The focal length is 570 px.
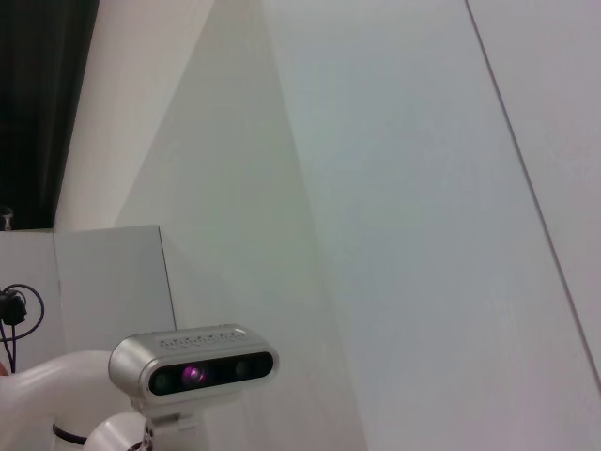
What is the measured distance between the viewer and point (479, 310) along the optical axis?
638mm

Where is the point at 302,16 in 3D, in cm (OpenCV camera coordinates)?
(-0.7, -36.2, 98.4)

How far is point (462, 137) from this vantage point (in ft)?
2.172

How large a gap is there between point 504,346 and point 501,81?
0.287m

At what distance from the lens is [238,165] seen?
1252 mm

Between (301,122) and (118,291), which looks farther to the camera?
(118,291)

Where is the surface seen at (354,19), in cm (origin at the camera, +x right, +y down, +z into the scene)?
(7.1, -30.9, 85.1)

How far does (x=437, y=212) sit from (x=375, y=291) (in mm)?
172

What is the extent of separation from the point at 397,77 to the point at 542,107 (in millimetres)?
231

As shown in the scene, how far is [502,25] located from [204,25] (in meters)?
0.969

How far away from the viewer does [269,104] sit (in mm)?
1103

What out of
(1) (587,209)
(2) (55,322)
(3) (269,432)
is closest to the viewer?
(1) (587,209)

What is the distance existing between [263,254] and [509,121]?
64.8cm

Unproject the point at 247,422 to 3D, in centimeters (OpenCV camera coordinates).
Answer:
(-13.0, 42.7, 125.1)

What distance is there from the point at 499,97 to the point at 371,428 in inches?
19.92

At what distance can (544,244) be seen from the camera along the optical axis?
563 mm

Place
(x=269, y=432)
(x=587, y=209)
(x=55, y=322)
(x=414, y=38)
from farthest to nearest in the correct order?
(x=55, y=322) > (x=269, y=432) > (x=414, y=38) > (x=587, y=209)

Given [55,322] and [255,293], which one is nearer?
[255,293]

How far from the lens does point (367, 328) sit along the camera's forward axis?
0.836 m

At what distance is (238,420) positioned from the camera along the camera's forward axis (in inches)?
51.05

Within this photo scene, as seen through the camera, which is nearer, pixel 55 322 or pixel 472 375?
pixel 472 375

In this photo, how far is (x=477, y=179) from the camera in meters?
0.642

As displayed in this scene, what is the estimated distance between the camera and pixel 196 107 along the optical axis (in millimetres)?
1497
